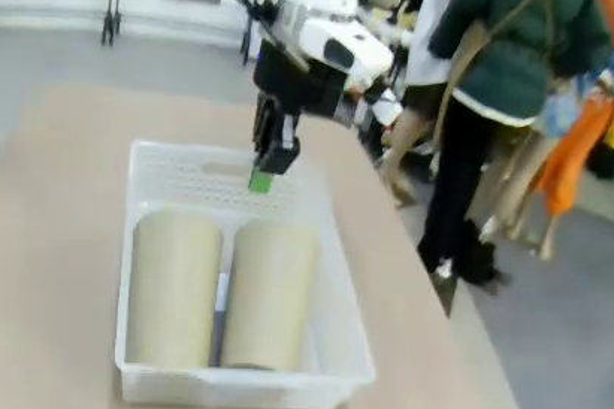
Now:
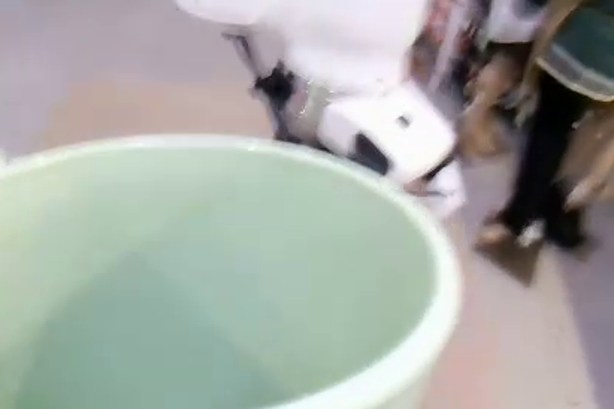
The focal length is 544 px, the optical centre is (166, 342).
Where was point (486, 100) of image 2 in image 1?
[403, 146]
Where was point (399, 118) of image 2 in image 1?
[356, 35]
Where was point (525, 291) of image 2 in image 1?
[446, 319]
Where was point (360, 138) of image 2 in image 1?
[332, 42]
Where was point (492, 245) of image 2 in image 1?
hidden
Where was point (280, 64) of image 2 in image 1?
out of view
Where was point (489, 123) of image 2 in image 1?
[400, 179]
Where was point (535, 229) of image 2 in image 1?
[445, 268]
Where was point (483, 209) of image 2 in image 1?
hidden
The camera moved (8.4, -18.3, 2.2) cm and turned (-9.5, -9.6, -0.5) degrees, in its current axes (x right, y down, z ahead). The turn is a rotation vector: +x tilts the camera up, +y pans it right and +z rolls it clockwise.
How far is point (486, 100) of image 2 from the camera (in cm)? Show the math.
In image 1: (403, 146)
Lens distortion: too large to triangulate
Estimated depth: about 171.7 cm
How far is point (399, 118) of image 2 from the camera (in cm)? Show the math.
In image 1: (356, 35)
Lens distortion: too large to triangulate
Estimated depth: about 30.3 cm
